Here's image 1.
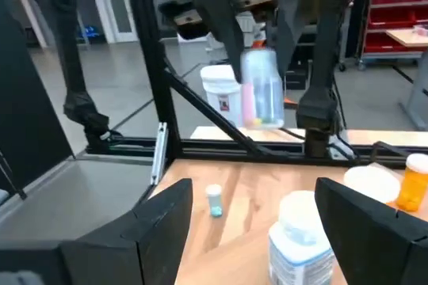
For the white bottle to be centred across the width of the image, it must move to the left.
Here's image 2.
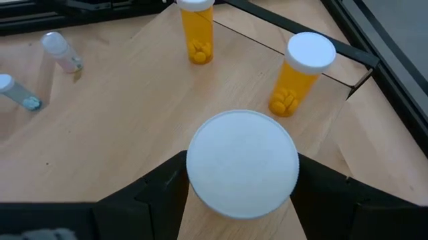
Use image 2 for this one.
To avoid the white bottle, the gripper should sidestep right.
